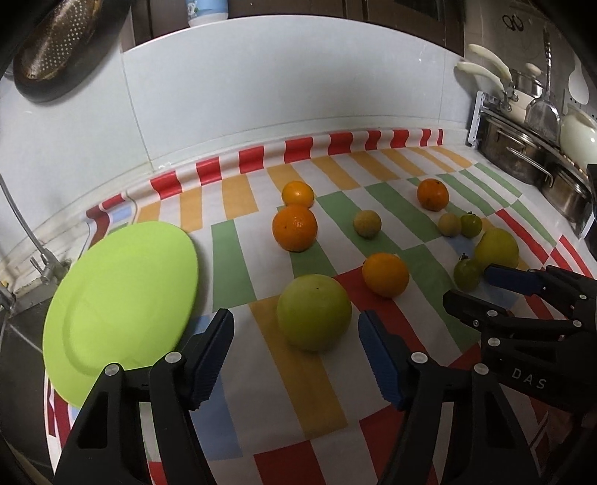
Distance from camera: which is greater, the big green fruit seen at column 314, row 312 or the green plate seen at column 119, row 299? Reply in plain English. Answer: The green plate is more distant.
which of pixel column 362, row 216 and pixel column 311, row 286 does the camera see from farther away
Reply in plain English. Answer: Pixel column 362, row 216, it's more distant.
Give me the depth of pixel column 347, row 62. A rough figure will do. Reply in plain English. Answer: It's about 10 inches away.
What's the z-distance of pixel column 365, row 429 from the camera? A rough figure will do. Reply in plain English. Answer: 4 inches from the camera.
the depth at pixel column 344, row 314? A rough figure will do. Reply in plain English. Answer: Around 5 inches.
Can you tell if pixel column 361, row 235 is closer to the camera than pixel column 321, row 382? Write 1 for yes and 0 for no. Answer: 0
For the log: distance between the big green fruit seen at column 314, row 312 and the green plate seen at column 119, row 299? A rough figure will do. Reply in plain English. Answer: Approximately 7 inches.
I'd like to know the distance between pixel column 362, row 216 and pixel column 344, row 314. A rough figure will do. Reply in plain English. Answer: 4 inches
